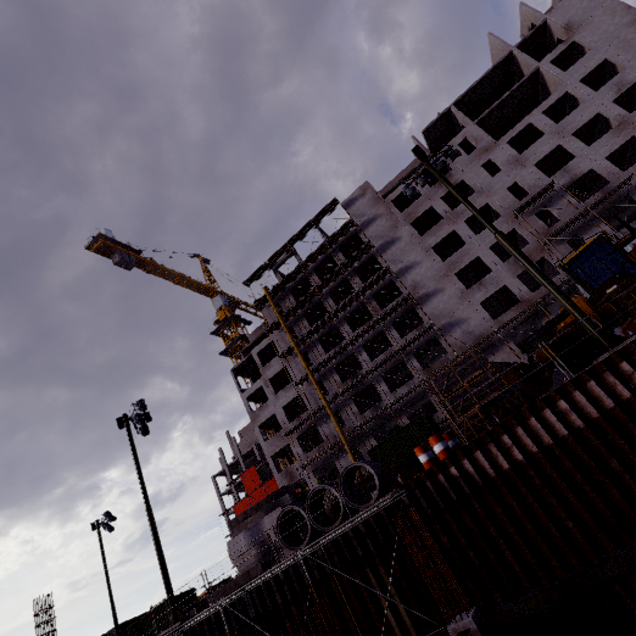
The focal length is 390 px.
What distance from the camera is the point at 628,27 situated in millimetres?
36895

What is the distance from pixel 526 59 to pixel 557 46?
2.74 metres

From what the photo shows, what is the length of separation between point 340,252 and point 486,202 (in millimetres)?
16497

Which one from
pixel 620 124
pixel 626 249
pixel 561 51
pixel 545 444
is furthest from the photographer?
pixel 561 51

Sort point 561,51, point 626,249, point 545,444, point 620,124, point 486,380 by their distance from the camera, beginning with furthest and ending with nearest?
point 561,51 → point 620,124 → point 626,249 → point 486,380 → point 545,444

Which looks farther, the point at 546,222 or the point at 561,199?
the point at 546,222

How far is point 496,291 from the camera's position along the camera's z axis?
36.7 metres

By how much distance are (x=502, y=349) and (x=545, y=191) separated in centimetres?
1504

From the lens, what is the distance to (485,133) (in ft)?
136

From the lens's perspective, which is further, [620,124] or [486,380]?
[620,124]

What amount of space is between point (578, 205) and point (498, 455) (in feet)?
106

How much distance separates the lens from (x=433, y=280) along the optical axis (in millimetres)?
39915

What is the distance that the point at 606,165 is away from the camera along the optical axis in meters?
34.7

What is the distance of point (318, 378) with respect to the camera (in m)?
43.7

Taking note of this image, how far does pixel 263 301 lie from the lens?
4953cm

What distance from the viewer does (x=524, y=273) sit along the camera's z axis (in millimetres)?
37791

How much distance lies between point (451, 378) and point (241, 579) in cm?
1298

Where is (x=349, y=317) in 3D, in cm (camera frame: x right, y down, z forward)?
(363, 1, 4551)

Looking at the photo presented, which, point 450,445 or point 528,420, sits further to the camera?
point 450,445

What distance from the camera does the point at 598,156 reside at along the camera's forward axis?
35155mm

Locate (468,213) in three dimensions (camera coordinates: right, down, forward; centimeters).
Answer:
(1535, -1054, 3994)

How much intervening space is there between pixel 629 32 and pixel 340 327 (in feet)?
127

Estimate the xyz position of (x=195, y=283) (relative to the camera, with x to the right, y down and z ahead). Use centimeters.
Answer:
(-2108, -583, 6810)
